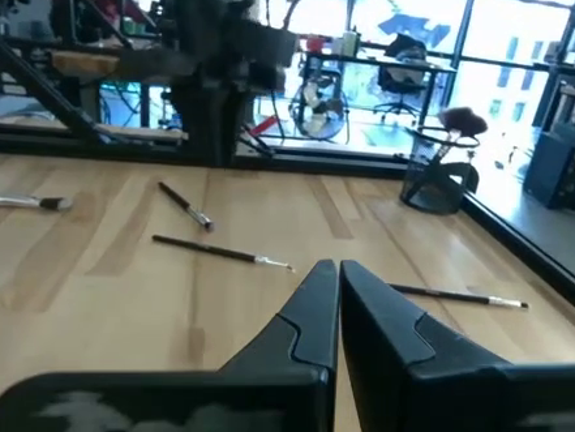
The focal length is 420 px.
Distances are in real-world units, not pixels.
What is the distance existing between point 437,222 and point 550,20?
4792mm

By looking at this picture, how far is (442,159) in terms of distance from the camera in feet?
1.772

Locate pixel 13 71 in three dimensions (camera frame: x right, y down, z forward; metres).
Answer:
(-0.340, -0.180, 0.535)

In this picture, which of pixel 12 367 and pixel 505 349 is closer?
pixel 12 367

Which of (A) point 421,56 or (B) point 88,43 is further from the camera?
(A) point 421,56

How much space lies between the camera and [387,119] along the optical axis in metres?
4.344

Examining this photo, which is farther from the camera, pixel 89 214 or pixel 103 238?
pixel 89 214

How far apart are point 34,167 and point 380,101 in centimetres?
410.4

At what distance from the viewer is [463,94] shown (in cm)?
437.6

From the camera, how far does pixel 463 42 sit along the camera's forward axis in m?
4.290

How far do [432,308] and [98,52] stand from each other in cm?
160.0

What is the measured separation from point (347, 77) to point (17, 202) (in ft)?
13.151

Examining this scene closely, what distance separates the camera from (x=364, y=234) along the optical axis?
18.77 inches

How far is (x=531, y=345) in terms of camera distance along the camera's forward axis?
0.329 meters

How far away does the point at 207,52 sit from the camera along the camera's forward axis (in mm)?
386

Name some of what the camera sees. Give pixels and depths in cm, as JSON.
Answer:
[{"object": "black cup", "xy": [438, 180], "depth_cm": 54.8}]

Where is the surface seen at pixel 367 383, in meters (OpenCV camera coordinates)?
(0.015, 0.031, 0.080)

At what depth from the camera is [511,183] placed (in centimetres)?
348.6
